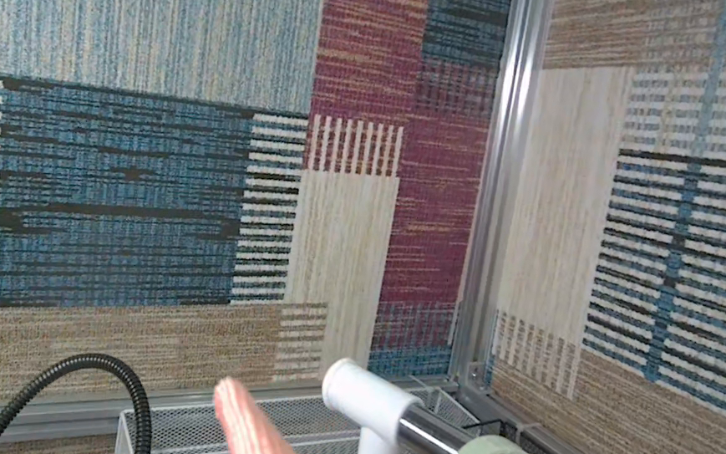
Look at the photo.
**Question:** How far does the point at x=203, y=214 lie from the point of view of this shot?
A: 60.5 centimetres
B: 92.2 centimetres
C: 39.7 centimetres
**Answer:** A

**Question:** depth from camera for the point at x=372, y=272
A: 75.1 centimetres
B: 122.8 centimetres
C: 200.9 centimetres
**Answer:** A

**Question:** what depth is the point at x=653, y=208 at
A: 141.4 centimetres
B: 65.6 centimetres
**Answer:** B

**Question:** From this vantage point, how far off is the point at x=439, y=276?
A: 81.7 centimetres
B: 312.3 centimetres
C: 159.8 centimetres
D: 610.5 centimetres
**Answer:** A

